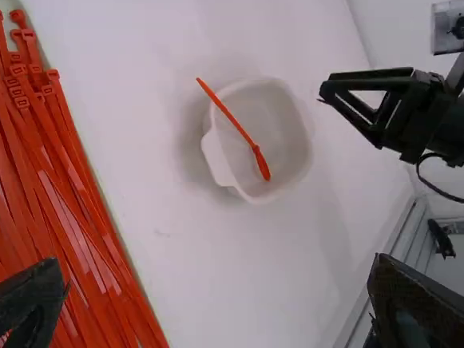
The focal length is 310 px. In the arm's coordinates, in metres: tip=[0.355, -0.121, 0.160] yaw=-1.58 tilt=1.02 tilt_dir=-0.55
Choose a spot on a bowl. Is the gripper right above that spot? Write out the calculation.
Bowl: pixel (216, 164)
Spot straight below the gripper: (51, 274)
Error right in the picture ~ 0.129 m
Error up in the picture ~ 0.108 m
Picture right, in the arm's axes = (cos(yaw), sin(yaw)) = (cos(-1.58), sin(-1.58)) = (-0.009, -1.000)
Picture up, in the arm's axes = (-sin(yaw), cos(yaw)) = (1.000, -0.009)
Move = error right * picture right + error up * picture up = 0.129 * (-0.009, -1.000) + 0.108 * (1.000, -0.009) = (0.107, -0.130) m
Target = tip + move = (0.355, -0.121) + (0.107, -0.130) = (0.462, -0.251) m
Length of the move = sqrt(0.107**2 + (-0.130)**2) = 0.168 m
Lined up (within 0.02 m)? 0.168 >= 0.02, so no
